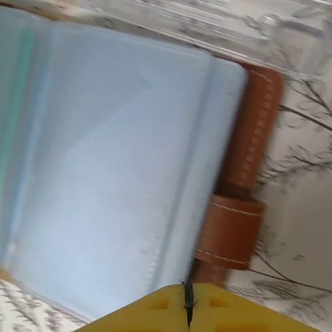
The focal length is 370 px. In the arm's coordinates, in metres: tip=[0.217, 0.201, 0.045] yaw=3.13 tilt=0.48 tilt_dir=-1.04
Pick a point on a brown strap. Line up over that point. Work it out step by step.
Brown strap: at (231, 230)
Going straight down, the gripper lands at: (206, 273)
Offset right in the image ~ 0.008 m
Offset up in the image ~ 0.014 m
Image right, in the arm's axes = (cos(yaw), sin(yaw)) = (cos(3.13), sin(3.13)) = (-1.000, 0.012)
Image up, in the arm's axes = (-sin(yaw), cos(yaw)) = (-0.012, -1.000)
Move = offset right * image right + offset up * image up = 0.008 * (-1.000, 0.012) + 0.014 * (-0.012, -1.000) = (-0.008, -0.014) m
Goal = tip + move = (0.217, 0.201) + (-0.008, -0.014) = (0.209, 0.187) m
Length of the move = sqrt((-0.008)**2 + (-0.014)**2) = 0.016 m
Lined up to begin with (within 0.02 m)? 0.016 < 0.02, so yes
